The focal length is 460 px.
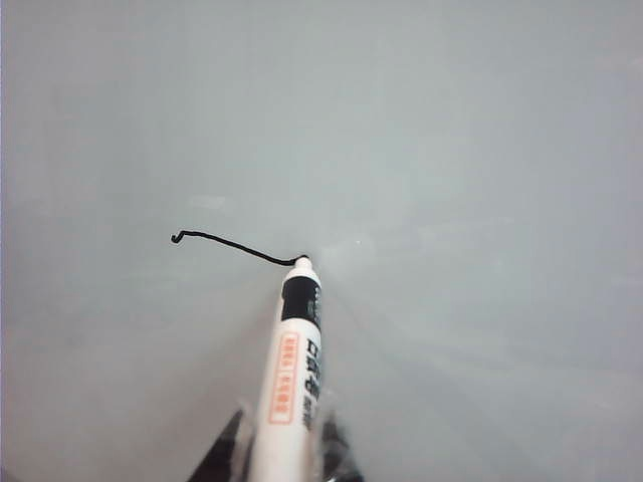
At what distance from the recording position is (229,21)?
0.203 meters

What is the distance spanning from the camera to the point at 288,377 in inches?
4.33

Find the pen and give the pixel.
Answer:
(288,387)
